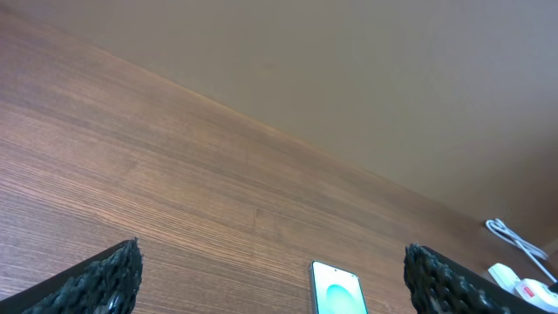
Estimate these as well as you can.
camera range to the point at (506, 153) = 27.2 inches
camera range to the point at (266, 150) = 21.0 inches
camera range to the point at (113, 82) = 18.4 inches
camera range to the point at (23, 232) = 8.9 inches
camera range to the point at (248, 194) = 15.8 inches
